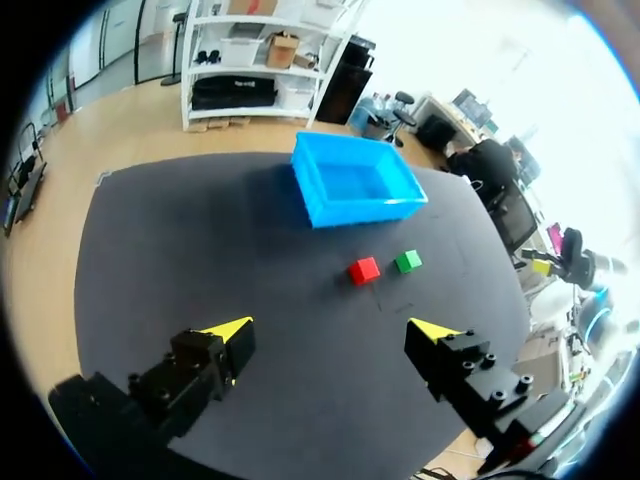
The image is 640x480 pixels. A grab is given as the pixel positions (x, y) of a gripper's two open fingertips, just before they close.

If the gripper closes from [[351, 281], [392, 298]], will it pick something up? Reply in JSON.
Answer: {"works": false, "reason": "slips"}

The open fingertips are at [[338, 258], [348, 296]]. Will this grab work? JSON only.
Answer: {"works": false, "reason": "misses"}

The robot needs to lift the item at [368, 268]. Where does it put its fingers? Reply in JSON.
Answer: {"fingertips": [[343, 285], [379, 266]]}

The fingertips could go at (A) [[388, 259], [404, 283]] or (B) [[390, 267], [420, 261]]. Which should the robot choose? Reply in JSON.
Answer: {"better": "B", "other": "misses"}

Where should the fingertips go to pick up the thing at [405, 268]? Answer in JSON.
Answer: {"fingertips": [[400, 251], [412, 276]]}

